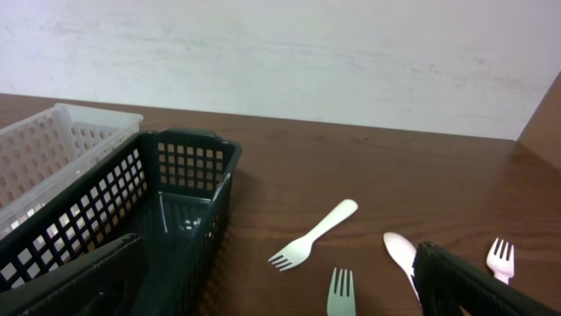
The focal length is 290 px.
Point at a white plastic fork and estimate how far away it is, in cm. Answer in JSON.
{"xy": [500, 257], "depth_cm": 32.4}
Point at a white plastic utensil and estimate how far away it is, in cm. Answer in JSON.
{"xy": [293, 254], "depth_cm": 30.7}
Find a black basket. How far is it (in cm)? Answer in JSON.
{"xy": [152, 193], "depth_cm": 36.3}
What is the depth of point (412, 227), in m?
0.361
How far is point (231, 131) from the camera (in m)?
0.549
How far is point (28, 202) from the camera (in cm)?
24.7
